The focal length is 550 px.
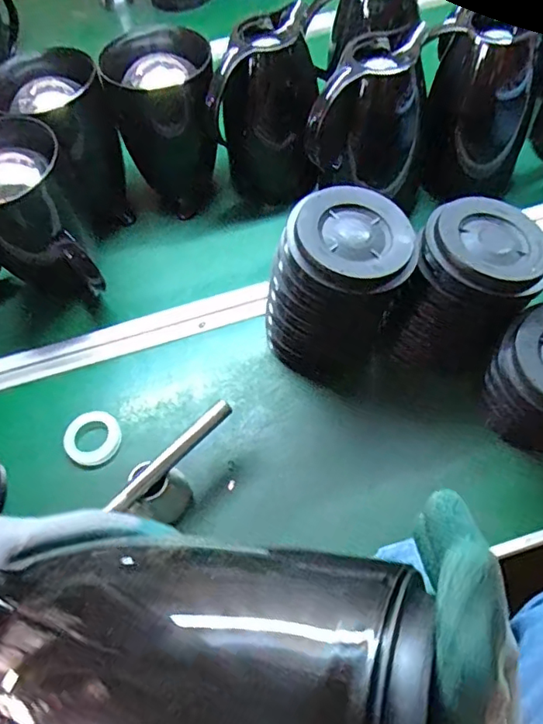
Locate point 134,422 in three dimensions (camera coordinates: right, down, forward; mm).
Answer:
(-149, 66, 599)

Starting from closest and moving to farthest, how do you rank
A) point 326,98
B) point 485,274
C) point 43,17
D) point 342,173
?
point 485,274
point 326,98
point 342,173
point 43,17

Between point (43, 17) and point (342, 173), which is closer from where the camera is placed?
point (342, 173)

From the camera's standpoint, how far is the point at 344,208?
52.4cm

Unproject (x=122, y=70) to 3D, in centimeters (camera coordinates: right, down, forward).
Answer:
(-17.8, -34.8, 65.9)

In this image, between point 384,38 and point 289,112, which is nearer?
point 384,38

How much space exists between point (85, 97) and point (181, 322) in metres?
0.279

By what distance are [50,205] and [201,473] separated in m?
0.336

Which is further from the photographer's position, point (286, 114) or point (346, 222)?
point (286, 114)

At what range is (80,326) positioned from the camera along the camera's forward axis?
709 mm

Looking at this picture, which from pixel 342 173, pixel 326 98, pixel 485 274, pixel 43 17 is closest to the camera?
pixel 485 274

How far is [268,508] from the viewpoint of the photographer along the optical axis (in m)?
0.542

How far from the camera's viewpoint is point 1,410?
61.9 centimetres

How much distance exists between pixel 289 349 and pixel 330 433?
0.104 metres

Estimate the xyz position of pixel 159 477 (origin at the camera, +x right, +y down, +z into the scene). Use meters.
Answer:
(-0.103, 0.106, 0.509)

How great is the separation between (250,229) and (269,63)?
204mm

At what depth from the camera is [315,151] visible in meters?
0.640

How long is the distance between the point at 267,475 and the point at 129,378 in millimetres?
195

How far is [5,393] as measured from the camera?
629 mm

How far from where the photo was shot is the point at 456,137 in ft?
2.216

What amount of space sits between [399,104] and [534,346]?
0.312 metres

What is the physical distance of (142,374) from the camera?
2.061 feet

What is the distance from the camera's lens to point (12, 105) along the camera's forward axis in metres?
0.638
